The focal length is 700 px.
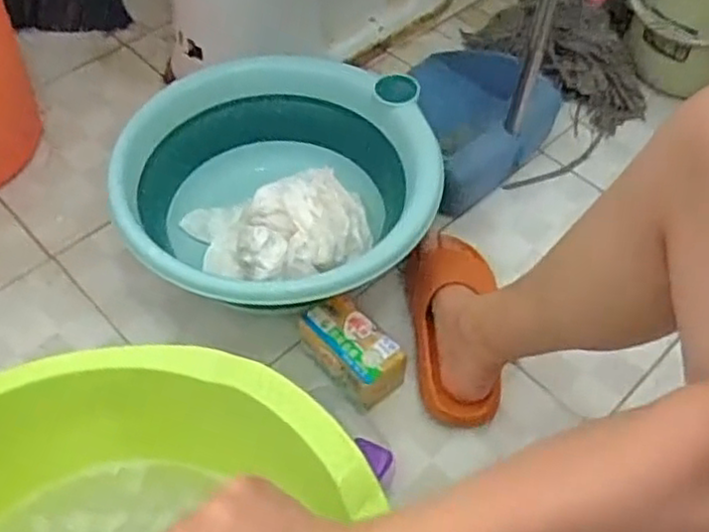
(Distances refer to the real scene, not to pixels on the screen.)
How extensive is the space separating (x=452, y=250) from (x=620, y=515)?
51.1 cm

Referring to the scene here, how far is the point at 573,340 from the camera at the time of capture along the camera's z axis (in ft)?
1.914

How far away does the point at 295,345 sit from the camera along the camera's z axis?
0.794m

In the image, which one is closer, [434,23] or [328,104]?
[328,104]

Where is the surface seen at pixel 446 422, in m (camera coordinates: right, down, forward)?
(0.097, 0.166, 0.746)

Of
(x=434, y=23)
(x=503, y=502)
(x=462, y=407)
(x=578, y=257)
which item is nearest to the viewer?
(x=503, y=502)

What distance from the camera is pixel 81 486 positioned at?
25.90 inches

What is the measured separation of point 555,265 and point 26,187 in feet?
2.294

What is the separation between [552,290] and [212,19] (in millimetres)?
616

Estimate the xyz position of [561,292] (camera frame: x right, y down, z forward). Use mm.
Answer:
(166, 21, 565)

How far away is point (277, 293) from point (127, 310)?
0.244 metres

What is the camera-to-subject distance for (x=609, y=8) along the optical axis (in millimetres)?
1063

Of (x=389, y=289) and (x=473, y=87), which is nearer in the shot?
(x=389, y=289)

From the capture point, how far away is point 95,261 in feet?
2.837

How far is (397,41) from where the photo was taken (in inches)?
43.99

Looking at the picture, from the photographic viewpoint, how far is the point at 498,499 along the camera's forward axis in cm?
36.7

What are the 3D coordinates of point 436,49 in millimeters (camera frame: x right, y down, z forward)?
(131, -347, 1128)

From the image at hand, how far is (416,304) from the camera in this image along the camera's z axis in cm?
81.8

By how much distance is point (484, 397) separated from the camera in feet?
2.387

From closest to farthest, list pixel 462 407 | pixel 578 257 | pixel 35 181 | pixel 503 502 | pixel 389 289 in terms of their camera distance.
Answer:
pixel 503 502
pixel 578 257
pixel 462 407
pixel 389 289
pixel 35 181

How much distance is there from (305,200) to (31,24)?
24.56 inches

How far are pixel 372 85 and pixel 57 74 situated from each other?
1.699 ft

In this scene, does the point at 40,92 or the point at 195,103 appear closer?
the point at 195,103
